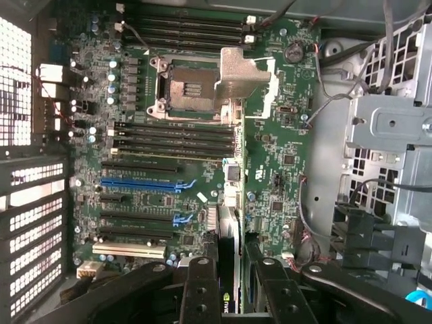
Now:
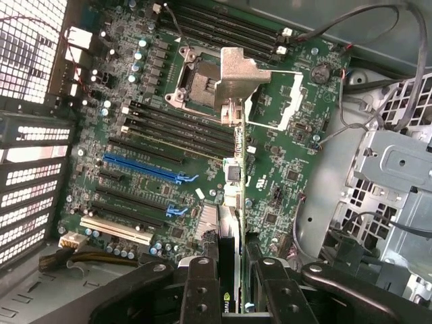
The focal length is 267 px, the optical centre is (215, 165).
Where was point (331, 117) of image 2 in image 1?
[314, 93]
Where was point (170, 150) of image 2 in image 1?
[163, 162]
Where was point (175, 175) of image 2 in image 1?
[174, 185]
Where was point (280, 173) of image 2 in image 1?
[276, 160]
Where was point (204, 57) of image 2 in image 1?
[176, 64]
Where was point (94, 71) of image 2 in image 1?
[73, 102]
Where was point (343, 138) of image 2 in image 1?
[332, 111]
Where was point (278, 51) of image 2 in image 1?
[246, 41]
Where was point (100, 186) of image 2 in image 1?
[104, 211]
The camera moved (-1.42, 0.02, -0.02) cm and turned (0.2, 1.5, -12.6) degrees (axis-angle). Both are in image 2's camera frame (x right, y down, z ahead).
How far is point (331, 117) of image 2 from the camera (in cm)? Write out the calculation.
Same point in image 1: (314, 93)
Lens distortion: small
Corrected for the turn = (314, 93) rotated by (-0.2, -1.5, 12.6) degrees = (319, 117)
Shift in x = 319 − 331 = -12 px
Pixels from centre = 319 − 215 = 104 px
Depth = (focal length × move right − pixels from centre × move ahead) / shift = (267 × (-1.42) − 104 × (-0.02)) / (-12) = (-379.14 − (-2.08)) / (-12) = -377.06 / (-12) = 31.4 cm
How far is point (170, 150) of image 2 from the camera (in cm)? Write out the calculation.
Same point in image 1: (163, 162)
Lens distortion: small
Corrected for the turn = (163, 162) rotated by (-0.2, -1.5, 12.6) degrees = (158, 151)
Shift in x = 158 − 170 = -12 px
Pixels from centre = 158 − 215 = -57 px
Depth = (focal length × move right − pixels from centre × move ahead) / shift = (267 × (-1.42) − (-57) × (-0.02)) / (-12) = (-379.14 − 1.14) / (-12) = -380.28 / (-12) = 31.7 cm
